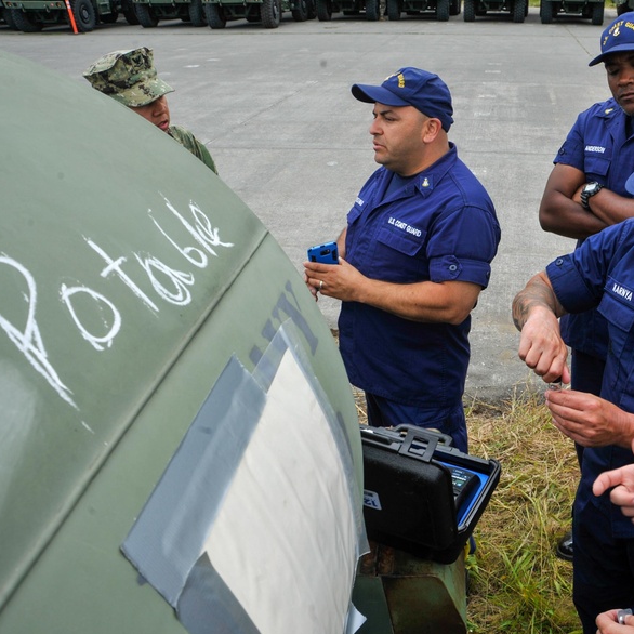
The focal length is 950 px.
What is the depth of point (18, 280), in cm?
90.6
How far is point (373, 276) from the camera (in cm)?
217.4
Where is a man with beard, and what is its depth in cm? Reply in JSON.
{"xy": [607, 168], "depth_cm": 244.6}
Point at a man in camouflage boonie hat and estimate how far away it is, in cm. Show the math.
Location: (142, 93)
Edges: (103, 55), (218, 171)
Apparent size = √((218 − 103)² + (171 − 55)²) = 163 px
Real size ≈ 45.8 cm
Distance = focal length × real size / apparent size = 950 × 45.8 / 163 = 266.9 cm
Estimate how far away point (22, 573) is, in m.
0.817
